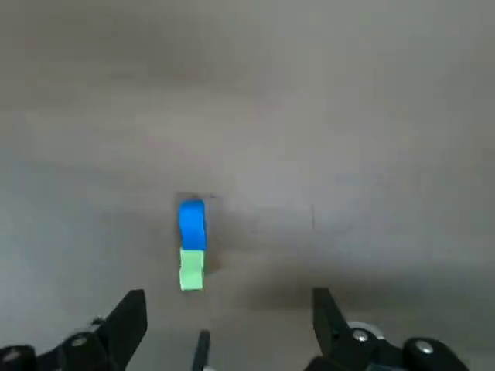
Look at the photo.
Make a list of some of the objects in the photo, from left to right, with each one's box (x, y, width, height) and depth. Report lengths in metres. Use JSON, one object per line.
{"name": "blue block", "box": [179, 199, 28, 52], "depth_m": 0.250}
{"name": "light green block", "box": [179, 267, 24, 24], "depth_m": 0.265}
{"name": "light green block", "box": [180, 248, 24, 23], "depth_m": 0.263}

